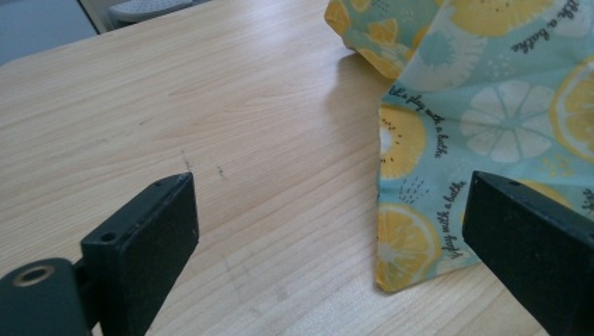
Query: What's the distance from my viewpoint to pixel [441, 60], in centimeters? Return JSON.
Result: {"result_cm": 15.4}
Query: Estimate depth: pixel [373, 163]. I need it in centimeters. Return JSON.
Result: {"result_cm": 21.9}
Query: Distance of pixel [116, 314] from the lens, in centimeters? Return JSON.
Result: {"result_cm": 6.3}
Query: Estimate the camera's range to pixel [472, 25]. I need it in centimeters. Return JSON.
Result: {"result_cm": 14.0}
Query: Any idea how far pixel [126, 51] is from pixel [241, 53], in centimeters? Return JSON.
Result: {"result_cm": 14.0}
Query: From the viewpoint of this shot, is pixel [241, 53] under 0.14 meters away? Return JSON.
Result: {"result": false}
